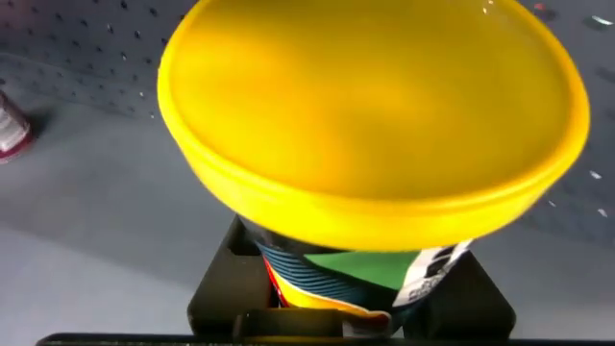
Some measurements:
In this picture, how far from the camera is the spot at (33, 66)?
34.5 centimeters.
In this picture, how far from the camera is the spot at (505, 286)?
27.8 centimeters.
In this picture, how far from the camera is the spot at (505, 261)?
29.1 centimeters.
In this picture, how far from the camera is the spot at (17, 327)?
23.1 centimeters.
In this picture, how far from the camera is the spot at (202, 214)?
29.8 centimeters.
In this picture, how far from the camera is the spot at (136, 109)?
34.7 centimeters.
